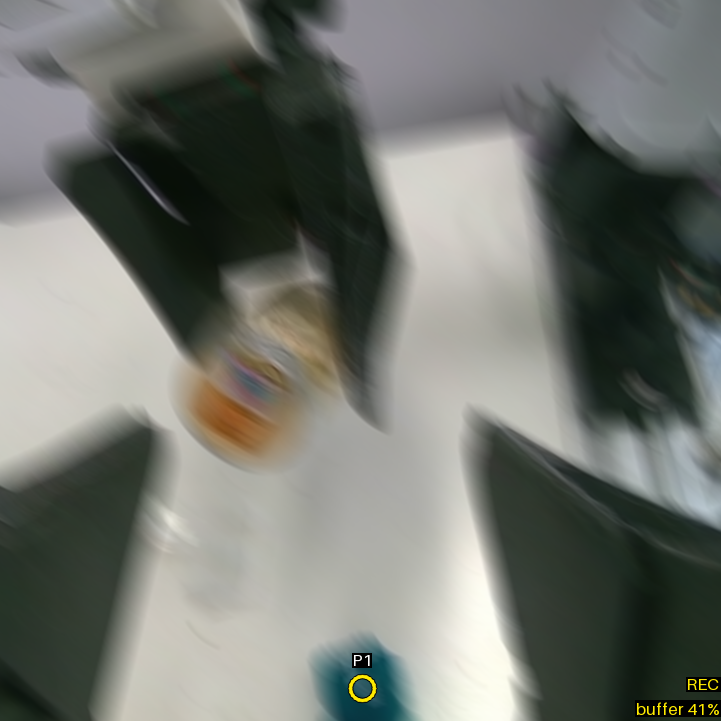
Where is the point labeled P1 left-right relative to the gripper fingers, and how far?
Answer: About 25 millimeters right, I think.
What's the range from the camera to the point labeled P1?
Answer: The point labeled P1 sits about 308 millimeters away.
